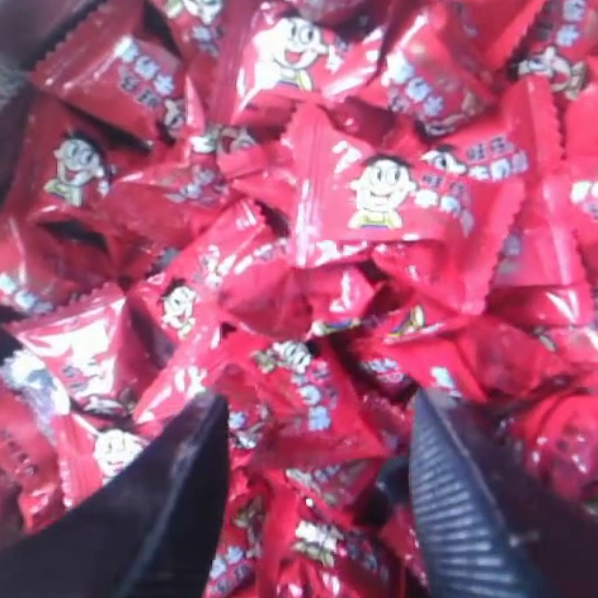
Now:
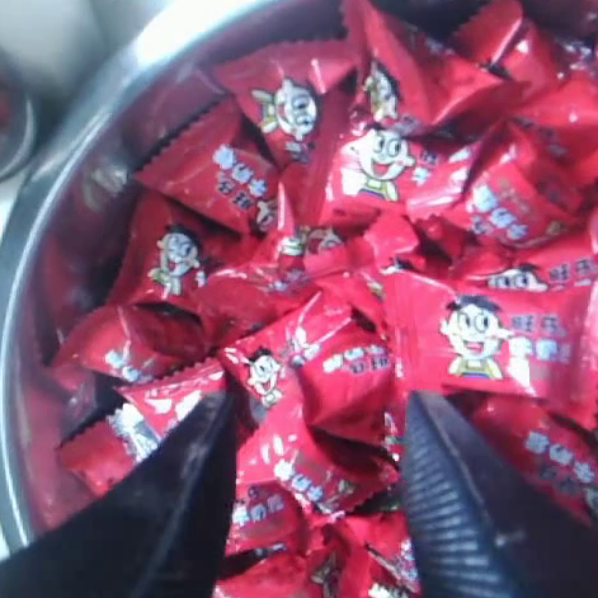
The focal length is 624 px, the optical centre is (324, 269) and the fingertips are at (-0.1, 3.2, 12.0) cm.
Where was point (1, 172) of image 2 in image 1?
out of view
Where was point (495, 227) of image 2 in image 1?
[412, 102]
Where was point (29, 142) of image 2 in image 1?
out of view
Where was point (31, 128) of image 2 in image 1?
out of view
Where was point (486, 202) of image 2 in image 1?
[402, 72]
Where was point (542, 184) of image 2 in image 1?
[456, 52]
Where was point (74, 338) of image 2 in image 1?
out of view
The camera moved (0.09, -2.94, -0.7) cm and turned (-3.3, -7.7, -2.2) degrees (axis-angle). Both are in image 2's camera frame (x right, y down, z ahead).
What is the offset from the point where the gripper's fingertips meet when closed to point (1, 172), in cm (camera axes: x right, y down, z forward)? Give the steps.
Same point in image 1: out of view, so can't triangulate
Depth ≈ 13.4 cm
Right of the camera = (x - centre x) · depth / focal length = (1 - 324) · 13.4 / 624 = -6.9 cm
Down from the camera = (y - centre y) · depth / focal length = (172 - 269) · 13.4 / 624 = -2.1 cm
Offset = (right, down, depth) - fingertips = (-6.9, -2.1, 13.4) - (-0.1, 3.2, 12.0) = (-6.8, -5.3, 1.4) cm
If I closed now, would that point be between the fingertips? no
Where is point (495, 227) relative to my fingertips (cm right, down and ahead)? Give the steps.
Same point in image 1: (412, 102)
Lens distortion: small
With the camera's turn undone = (412, 102) rotated by (3.3, 7.7, 2.2) degrees = (510, 63)
Disparity in y = 63 - 227 = -164 px
Pixels from centre = 63 - 269 = -206 px
Depth = (focal length · move down - pixels from centre · move ahead) / disparity = (624 · (-2.94) - (-206) · (-0.7)) / (-164) = (-1834.56 - 144.2) / (-164) = -1978.76 / (-164) = 12.1 cm
Right of the camera = (x - centre x) · depth / focal length = (495 - 324) · 12.1 / 624 = 3.3 cm
Down from the camera = (y - centre y) · depth / focal length = (227 - 269) · 12.1 / 624 = -0.8 cm
Offset = (right, down, depth) - fingertips = (3.3, -0.8, 12.1) - (-0.1, 3.2, 12.0) = (3.4, -4.0, 0.1) cm
If I closed now, would that point be between the fingertips? no
